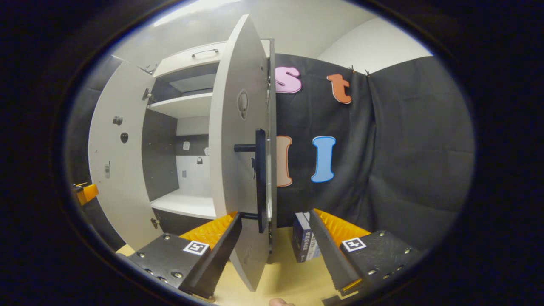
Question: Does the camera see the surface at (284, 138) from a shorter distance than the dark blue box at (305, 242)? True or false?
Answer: false

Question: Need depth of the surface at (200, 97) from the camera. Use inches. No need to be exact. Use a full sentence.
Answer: In this image, the depth of the surface at (200, 97) is roughly 14in.

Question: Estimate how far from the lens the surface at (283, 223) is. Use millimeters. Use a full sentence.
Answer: The surface at (283, 223) has a depth from the camera of 754mm.

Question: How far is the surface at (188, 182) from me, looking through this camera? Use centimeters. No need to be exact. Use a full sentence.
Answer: Relative to the camera, the surface at (188, 182) sits at a depth of 64cm.

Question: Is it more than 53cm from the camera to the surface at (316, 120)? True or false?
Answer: true

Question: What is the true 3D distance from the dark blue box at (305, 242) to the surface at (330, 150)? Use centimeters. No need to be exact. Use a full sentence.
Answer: The dark blue box at (305, 242) and the surface at (330, 150) are 56cm apart.

